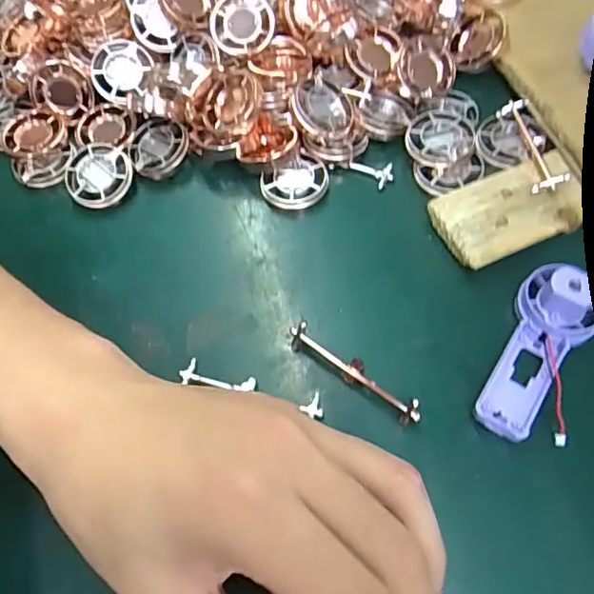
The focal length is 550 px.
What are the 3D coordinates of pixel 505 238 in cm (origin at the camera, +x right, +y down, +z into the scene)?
(11.0, -3.1, 28.8)

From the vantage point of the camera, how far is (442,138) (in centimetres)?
32.0

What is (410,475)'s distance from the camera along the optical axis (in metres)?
0.179

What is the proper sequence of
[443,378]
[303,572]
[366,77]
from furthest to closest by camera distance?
1. [366,77]
2. [443,378]
3. [303,572]

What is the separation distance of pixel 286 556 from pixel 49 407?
0.310 ft

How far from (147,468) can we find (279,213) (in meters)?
0.195

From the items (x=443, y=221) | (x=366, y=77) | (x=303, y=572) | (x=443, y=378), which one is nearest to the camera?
(x=303, y=572)

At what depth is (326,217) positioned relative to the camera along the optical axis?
1.054 feet

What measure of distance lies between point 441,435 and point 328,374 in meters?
0.060

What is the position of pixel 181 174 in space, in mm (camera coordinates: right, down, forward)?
(-73, -77, 346)

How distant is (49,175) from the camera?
13.21 inches

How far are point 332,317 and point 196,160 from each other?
0.460ft

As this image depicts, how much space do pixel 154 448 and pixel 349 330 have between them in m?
0.139

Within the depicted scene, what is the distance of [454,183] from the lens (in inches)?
12.23

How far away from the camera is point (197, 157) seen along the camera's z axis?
1.133 ft

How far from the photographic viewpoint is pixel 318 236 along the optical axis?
0.313 metres

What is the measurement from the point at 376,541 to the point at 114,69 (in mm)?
326

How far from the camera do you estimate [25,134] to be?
34.3 cm

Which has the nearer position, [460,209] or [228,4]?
[460,209]

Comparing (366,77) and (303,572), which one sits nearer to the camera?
(303,572)

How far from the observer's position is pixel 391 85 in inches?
13.45

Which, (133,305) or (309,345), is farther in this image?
(133,305)

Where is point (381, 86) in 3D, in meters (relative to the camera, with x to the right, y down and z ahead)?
(0.053, -0.131, 0.342)
